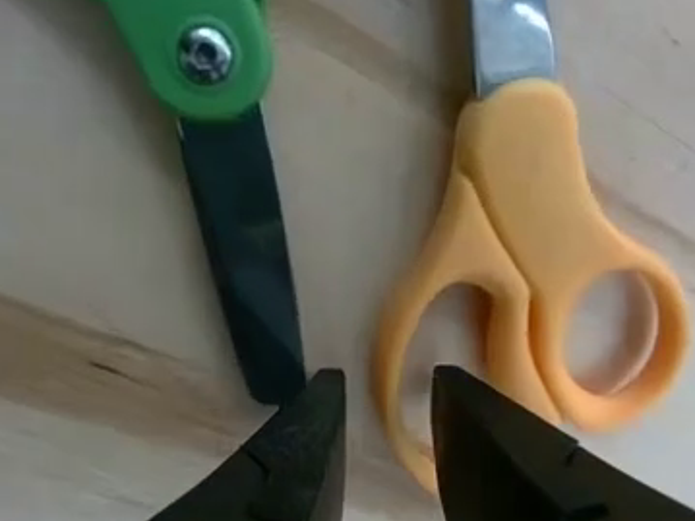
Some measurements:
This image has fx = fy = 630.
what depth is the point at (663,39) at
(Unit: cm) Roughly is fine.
Approx. 10 cm

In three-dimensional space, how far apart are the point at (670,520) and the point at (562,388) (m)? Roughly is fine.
Approx. 0.05 m

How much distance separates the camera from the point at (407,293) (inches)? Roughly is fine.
Approx. 4 in

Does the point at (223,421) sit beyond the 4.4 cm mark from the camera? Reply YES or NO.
YES

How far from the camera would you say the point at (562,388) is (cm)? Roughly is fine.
Approx. 11 cm

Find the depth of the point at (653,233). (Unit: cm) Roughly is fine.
Approx. 11 cm

